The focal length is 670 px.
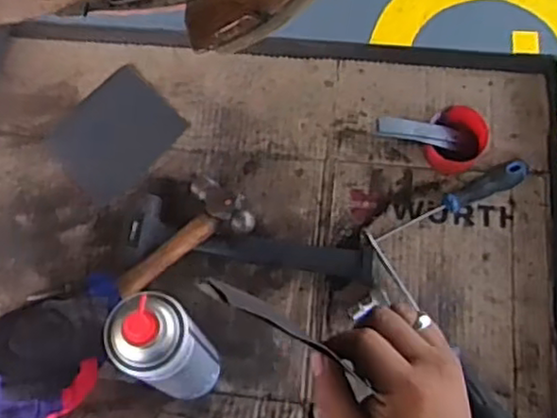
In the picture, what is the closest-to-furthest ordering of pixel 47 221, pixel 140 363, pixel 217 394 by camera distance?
pixel 140 363, pixel 217 394, pixel 47 221

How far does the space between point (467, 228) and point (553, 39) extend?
107.0 cm

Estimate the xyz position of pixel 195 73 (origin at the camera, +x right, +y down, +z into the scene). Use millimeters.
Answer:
(-98, -162, 798)

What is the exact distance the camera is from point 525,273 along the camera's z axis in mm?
708

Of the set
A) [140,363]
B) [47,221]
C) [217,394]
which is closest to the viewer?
[140,363]

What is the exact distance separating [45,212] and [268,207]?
0.26 m

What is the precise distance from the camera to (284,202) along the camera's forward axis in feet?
2.48

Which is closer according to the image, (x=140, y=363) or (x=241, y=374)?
(x=140, y=363)

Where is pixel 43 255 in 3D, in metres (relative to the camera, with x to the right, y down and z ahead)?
(-0.263, 0.052, 0.753)

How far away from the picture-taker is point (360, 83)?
0.78 m

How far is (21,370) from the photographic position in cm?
63.9

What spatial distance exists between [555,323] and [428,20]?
1.22 metres

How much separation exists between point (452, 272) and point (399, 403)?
34.4cm

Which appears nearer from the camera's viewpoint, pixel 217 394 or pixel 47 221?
pixel 217 394

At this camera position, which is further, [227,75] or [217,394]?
[227,75]

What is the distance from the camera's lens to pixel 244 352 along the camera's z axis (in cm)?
69.8

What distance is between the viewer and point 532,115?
0.75 metres

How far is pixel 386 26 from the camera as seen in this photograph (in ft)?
5.64

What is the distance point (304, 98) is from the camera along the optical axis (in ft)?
2.58

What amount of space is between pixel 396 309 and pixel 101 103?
0.51m

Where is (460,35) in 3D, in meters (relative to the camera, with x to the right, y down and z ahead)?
(0.457, -0.437, 1.684)

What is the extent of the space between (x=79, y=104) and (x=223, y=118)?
17.7 centimetres

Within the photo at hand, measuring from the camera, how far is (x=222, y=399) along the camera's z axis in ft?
2.26
